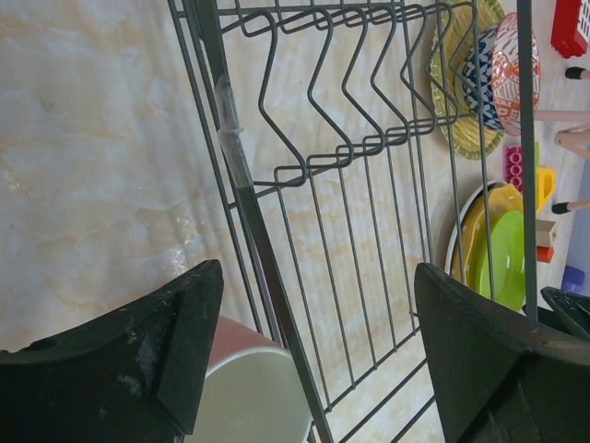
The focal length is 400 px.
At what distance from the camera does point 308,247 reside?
0.325 meters

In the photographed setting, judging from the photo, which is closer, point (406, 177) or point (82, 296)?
point (82, 296)

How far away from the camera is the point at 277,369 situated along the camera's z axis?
196mm

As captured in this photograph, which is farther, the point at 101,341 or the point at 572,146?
the point at 572,146

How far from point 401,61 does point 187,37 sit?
0.697ft

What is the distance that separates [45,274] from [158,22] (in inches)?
6.02

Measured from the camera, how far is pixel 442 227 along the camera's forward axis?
443mm

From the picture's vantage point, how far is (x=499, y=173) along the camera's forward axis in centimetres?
51.9

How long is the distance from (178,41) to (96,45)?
0.046 meters

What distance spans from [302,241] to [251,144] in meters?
0.088

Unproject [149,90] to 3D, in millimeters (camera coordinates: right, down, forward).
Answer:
(-84, -76, 235)

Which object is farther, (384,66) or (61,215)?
(384,66)

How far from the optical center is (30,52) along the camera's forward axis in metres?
0.198

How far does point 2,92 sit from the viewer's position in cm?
19.4

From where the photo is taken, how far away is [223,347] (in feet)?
0.575

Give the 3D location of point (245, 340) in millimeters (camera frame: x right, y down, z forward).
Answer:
(-22, 54, 183)

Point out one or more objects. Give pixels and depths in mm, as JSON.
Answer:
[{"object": "rack", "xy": [236, 157], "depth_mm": 155}]

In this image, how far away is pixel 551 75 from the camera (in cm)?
59.6
